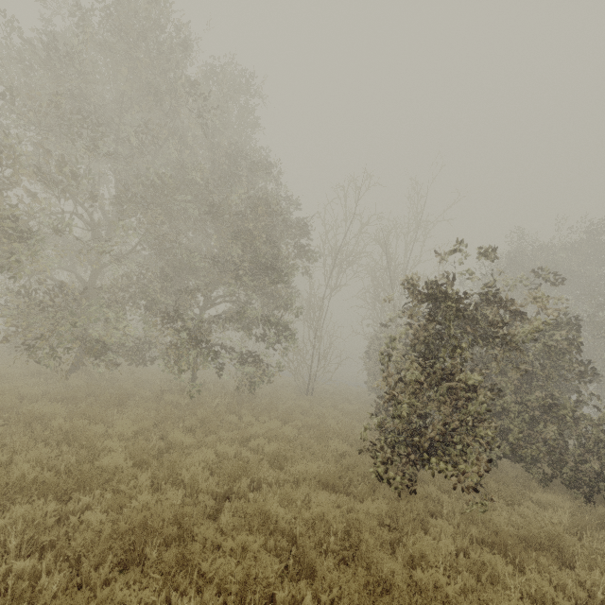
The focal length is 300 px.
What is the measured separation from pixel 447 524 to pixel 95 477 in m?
6.57

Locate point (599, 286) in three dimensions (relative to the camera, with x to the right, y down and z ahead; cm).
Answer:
(1804, -95, 1836)

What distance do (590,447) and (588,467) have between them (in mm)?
543

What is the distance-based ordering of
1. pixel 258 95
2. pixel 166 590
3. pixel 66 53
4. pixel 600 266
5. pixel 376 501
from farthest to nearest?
pixel 600 266
pixel 258 95
pixel 66 53
pixel 376 501
pixel 166 590

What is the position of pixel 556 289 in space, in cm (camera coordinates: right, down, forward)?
(1542, -78, 1838)

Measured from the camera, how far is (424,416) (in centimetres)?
729

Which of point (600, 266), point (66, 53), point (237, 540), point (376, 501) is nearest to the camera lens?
point (237, 540)

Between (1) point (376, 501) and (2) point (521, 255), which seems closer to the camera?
(1) point (376, 501)

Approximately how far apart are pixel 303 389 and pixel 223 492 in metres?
12.7

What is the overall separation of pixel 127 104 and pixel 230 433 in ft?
42.1

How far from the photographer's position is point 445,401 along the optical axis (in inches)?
244

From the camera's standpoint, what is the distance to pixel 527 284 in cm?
873

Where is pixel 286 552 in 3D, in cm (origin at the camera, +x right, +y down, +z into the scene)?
(-24, 381, 461)

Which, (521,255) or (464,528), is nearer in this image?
(464,528)

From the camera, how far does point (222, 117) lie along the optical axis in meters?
15.1

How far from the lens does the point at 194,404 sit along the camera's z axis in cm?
1188

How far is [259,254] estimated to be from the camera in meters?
11.1

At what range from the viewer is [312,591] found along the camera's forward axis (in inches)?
146

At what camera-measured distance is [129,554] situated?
392 centimetres

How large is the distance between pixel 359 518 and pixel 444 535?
1859 millimetres

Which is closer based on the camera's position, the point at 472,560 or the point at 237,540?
the point at 237,540

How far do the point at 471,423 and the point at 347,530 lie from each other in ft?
10.3

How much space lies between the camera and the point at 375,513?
5.61 metres
